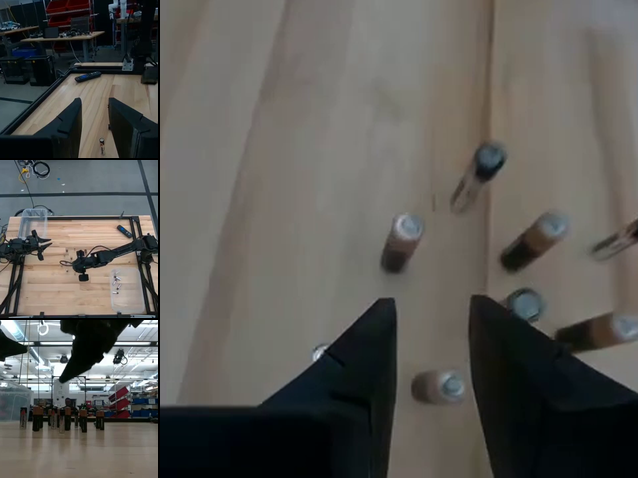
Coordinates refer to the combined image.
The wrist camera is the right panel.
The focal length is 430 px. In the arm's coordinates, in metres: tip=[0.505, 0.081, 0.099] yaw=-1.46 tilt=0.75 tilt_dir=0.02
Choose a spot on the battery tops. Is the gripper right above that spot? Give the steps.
Battery tops: pixel (405, 242)
Spot straight below the gripper: (386, 363)
Gap right in the image ≈ 0.004 m
Gap up in the image ≈ 0.044 m
Image right, in the arm's axes = (cos(yaw), sin(yaw)) = (cos(-1.46), sin(-1.46)) = (0.111, -0.994)
Image up, in the arm's axes = (-sin(yaw), cos(yaw)) = (0.994, 0.111)
Move = gap right × image right + gap up × image up = 0.004 × (0.111, -0.994) + 0.044 × (0.994, 0.111) = (0.044, 0.001) m
Target = tip + move = (0.505, 0.081) + (0.044, 0.001) = (0.549, 0.082) m
Length of the move = √(0.044² + 0.001²) = 0.044 m
Lined up (within 0.02 m)? 0.044 ≥ 0.02, so no
